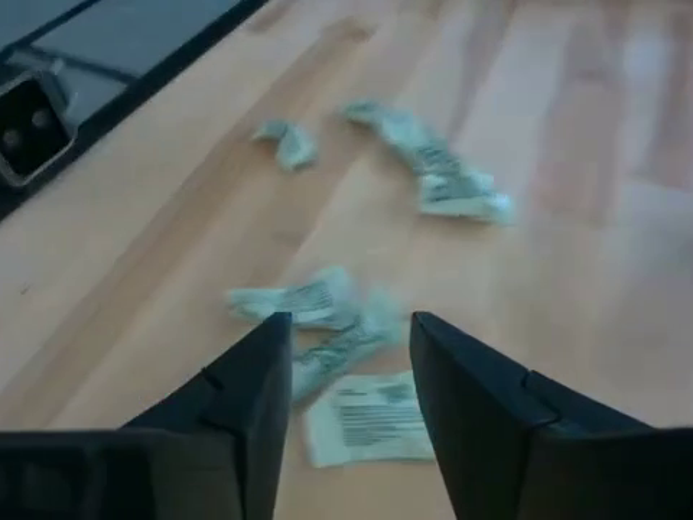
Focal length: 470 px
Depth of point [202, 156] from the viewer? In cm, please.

roughly 25.8 cm

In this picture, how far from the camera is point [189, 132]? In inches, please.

roughly 10.6 in

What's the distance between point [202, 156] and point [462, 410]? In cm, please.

roughly 21.8 cm

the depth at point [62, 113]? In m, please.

roughly 0.231 m

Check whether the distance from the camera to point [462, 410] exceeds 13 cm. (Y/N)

N

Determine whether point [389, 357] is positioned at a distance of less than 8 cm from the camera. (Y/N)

N

